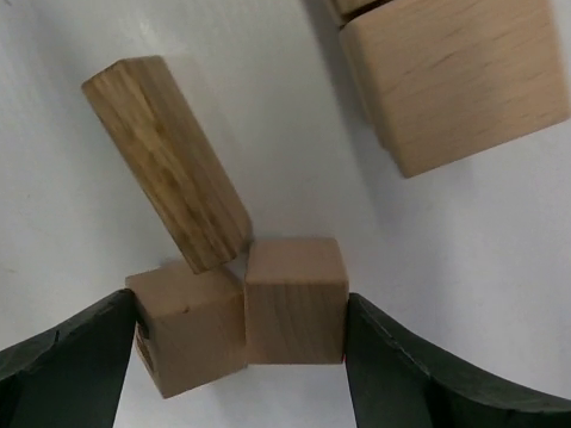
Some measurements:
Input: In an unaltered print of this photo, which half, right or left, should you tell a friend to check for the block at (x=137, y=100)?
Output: Left
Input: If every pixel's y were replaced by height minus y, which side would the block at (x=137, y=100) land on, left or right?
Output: Left
